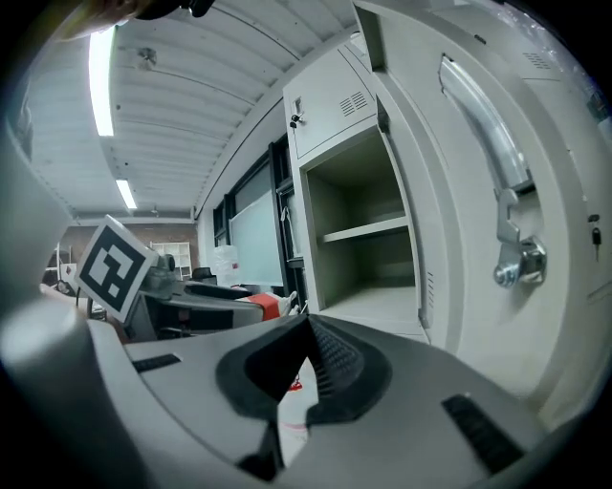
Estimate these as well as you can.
Work out how far the surface at 361,119 is from the camera's viewpoint. Reply in plain English.
The surface at 361,119 sits 0.27m from the camera.

I need to know: is the surface at 236,180 nearer the camera than the surface at 193,222 is?
Yes.

how far between the surface at 218,217 and the surface at 193,222
Reply in plain English.
The estimated distance from the surface at 193,222 to the surface at 218,217 is 1.07m.

does the surface at 218,217 sit closer to the lens than the surface at 273,285 does
No.

